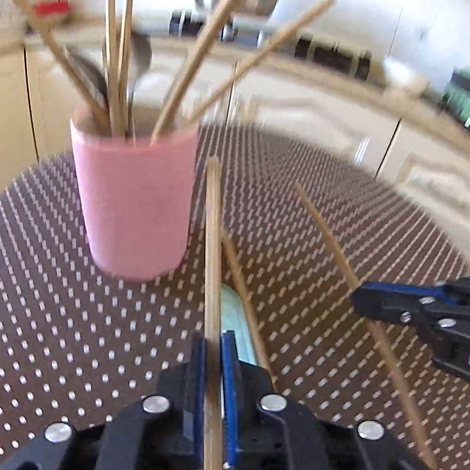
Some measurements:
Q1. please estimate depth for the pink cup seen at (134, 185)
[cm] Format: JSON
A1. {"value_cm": 17.4}

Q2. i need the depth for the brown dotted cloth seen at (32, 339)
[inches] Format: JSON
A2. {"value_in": 7.3}

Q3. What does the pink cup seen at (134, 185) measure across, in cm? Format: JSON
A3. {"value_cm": 7.4}

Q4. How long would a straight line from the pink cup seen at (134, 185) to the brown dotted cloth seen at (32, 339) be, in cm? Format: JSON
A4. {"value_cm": 12.4}

